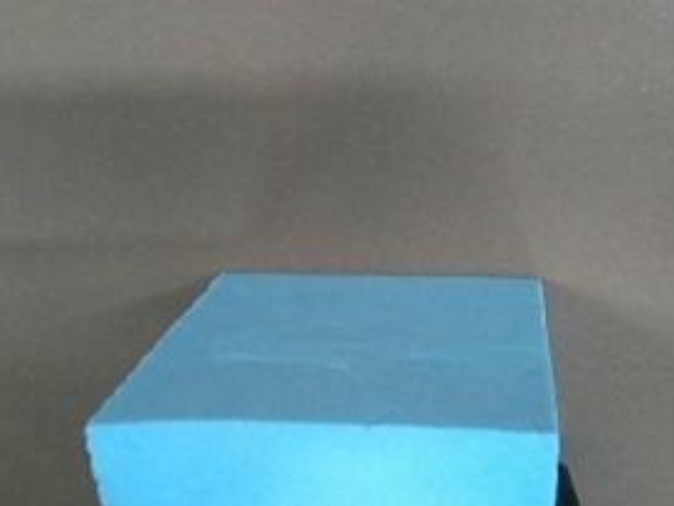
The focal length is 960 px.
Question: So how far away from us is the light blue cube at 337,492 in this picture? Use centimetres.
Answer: 13 centimetres

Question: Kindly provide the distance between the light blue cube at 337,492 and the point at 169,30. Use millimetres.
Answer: 90 millimetres

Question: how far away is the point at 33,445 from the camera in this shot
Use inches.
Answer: 8 inches

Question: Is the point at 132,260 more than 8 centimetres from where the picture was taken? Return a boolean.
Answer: true

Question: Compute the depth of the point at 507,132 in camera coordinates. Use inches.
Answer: 7 inches

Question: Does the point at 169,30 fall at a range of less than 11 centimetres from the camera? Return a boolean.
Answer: false

